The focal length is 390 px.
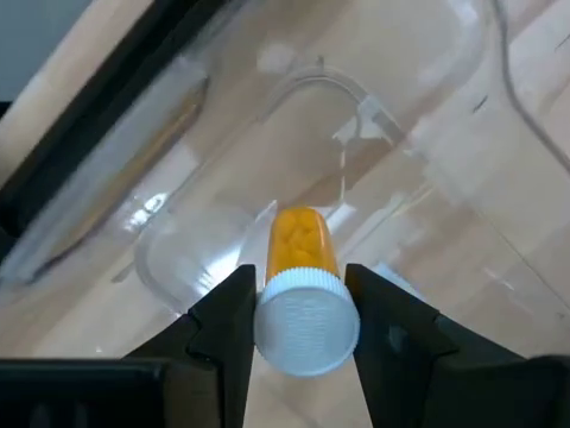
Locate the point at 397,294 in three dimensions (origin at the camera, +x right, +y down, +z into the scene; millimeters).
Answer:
(25, 18, 85)

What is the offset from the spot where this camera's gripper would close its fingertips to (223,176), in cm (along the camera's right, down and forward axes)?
(-3.5, -3.8, 7.5)

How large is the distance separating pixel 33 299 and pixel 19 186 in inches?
2.73

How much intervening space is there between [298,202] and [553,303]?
14.3 centimetres

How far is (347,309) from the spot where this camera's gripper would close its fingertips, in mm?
27

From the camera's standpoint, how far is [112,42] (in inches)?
6.04

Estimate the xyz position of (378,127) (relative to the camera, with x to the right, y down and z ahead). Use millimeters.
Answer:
(43, -39, 178)

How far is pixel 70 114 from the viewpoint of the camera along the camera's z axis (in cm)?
16.2

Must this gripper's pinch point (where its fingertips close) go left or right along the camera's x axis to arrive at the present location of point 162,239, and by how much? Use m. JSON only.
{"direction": "left", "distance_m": 0.068}

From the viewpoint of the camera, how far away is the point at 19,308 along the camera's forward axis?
203 millimetres

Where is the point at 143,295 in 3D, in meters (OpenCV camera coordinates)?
(-0.076, 0.043, 0.202)

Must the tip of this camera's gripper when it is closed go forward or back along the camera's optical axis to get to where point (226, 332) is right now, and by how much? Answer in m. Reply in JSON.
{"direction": "back", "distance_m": 0.043}

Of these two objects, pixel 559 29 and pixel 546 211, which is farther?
pixel 546 211

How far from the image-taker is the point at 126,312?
0.205 metres

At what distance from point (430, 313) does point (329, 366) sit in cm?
2.6

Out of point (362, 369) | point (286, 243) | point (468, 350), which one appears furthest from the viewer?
point (286, 243)

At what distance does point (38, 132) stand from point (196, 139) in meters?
0.068

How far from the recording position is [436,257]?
0.196 metres

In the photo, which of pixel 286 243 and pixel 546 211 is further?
pixel 546 211

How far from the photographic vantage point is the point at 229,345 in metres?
0.063

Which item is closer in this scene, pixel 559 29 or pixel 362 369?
pixel 362 369

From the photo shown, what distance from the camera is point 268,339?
8.6cm

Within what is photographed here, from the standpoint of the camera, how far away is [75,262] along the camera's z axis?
0.643 ft

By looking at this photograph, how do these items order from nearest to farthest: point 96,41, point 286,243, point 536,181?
point 286,243, point 96,41, point 536,181

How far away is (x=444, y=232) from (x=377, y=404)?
0.129 meters

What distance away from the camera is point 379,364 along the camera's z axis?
8.1 cm

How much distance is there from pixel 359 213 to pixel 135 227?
0.112 m
